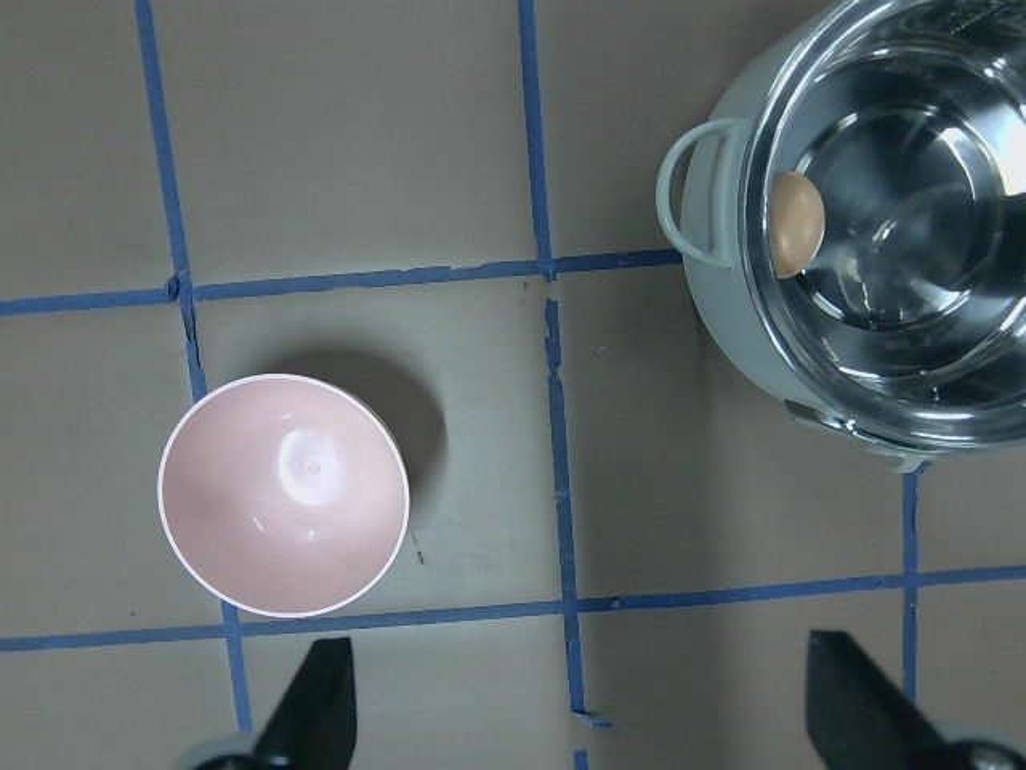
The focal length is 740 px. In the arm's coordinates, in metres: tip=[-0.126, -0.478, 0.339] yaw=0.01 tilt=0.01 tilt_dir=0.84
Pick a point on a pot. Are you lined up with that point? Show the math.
Pot: at (888, 345)
Going straight down, the gripper lands at: (535, 419)
Offset right in the image ≈ 0.215 m
Offset up in the image ≈ 0.048 m
Image right, in the arm's axes = (cos(yaw), sin(yaw)) = (cos(0.01), sin(0.01)) = (1.000, 0.010)
Image up, in the arm's axes = (-sin(yaw), cos(yaw)) = (-0.010, 1.000)
Move = offset right × image right + offset up × image up = 0.215 × (1.000, 0.010) + 0.048 × (-0.010, 1.000) = (0.215, 0.050) m
Target = tip + move = (-0.126, -0.478) + (0.215, 0.050) = (0.089, -0.428) m
Length of the move = √(0.215² + 0.050²) = 0.221 m
Lined up (within 0.02 m)? 0.221 ≥ 0.02, so no
